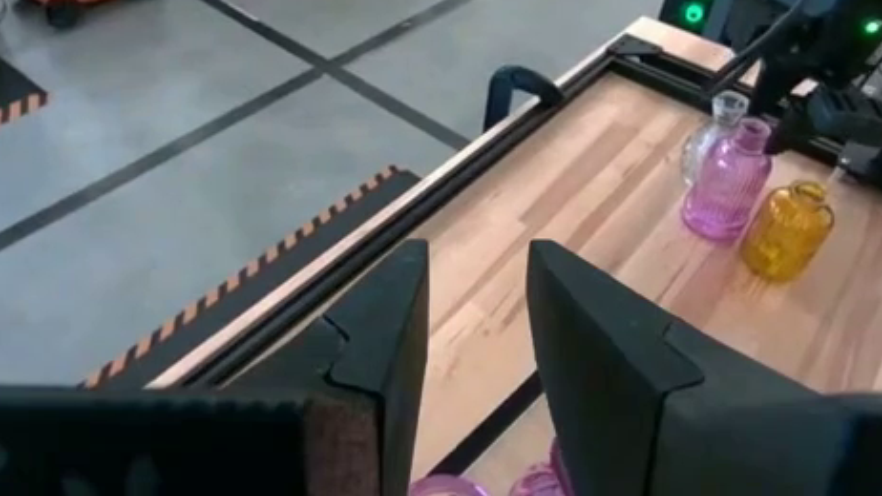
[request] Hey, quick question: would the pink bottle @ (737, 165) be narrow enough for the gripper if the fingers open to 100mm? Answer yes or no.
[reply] Yes.
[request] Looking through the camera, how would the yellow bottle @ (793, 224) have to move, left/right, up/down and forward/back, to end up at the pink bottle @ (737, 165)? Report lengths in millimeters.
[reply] left 38, up 55, forward 27
